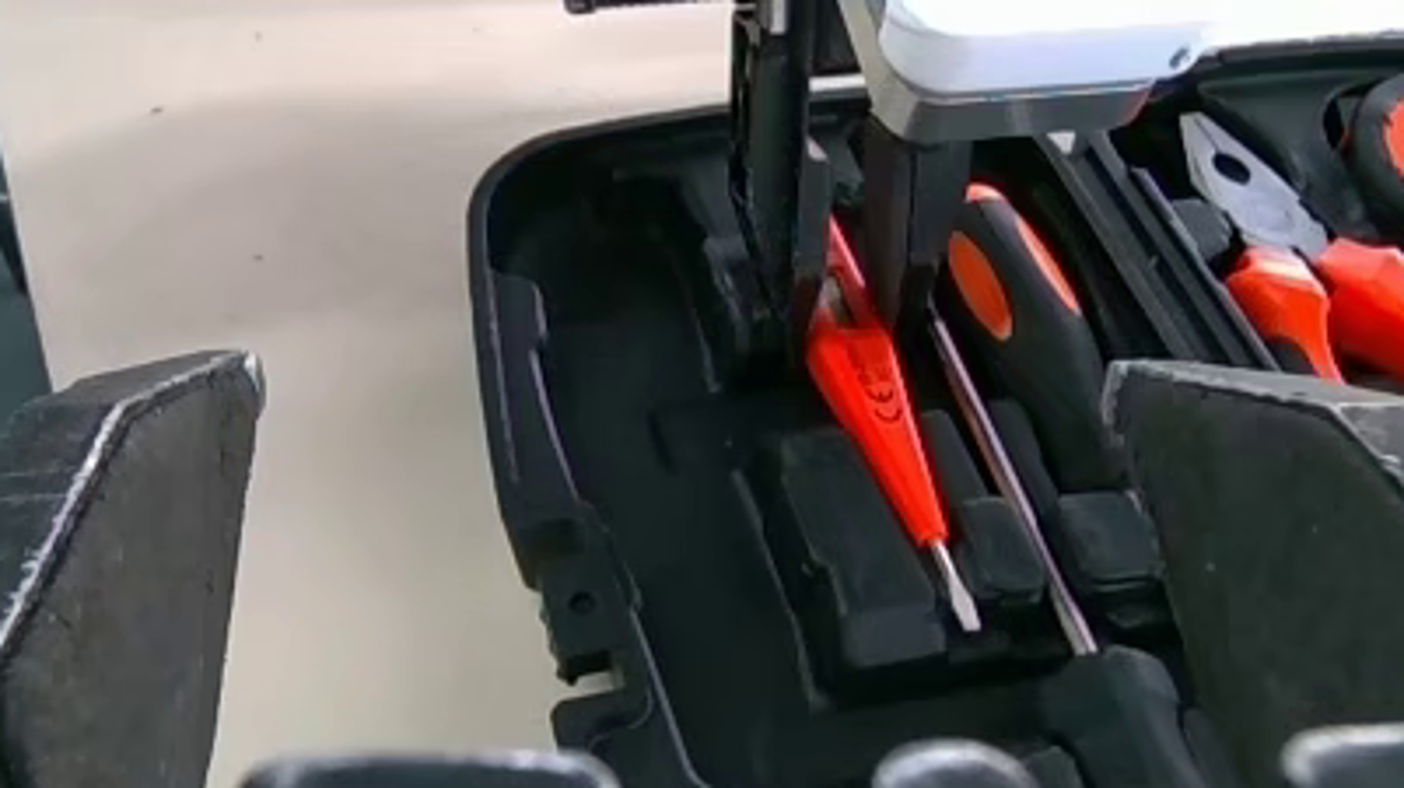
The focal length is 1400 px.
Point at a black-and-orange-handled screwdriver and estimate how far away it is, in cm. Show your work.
Location: (1020, 320)
Edges: (977, 370), (1086, 315)
Size in pixels = sqrt((1086 - 977)^2 + (370 - 315)^2) = 122 px
True size: about 2.4 cm
Depth = focal length * true size / size in pixels = 1400 * 2.4 / 122 = 27.5 cm
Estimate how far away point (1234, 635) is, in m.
0.09
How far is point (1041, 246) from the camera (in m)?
0.30
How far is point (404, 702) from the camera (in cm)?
24.9
